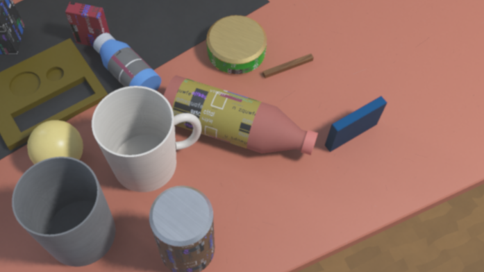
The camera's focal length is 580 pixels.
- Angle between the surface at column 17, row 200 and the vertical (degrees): 1°
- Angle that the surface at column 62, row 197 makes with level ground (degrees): 88°
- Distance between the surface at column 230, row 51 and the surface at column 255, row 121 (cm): 13.2 cm
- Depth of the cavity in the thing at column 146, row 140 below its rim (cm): 10.8 cm
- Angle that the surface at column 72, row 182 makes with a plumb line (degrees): 1°
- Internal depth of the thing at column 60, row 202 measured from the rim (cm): 11.7 cm
